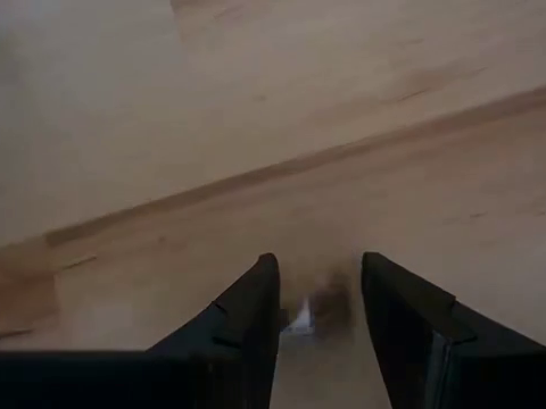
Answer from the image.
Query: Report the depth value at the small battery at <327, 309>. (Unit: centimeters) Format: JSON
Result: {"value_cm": 11.4}
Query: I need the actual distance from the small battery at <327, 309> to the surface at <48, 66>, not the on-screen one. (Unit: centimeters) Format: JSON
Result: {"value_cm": 12.7}
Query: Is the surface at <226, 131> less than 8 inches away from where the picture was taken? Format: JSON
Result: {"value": true}
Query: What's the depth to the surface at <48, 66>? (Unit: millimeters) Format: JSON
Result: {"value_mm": 131}
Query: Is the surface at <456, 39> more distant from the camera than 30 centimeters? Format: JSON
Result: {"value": false}
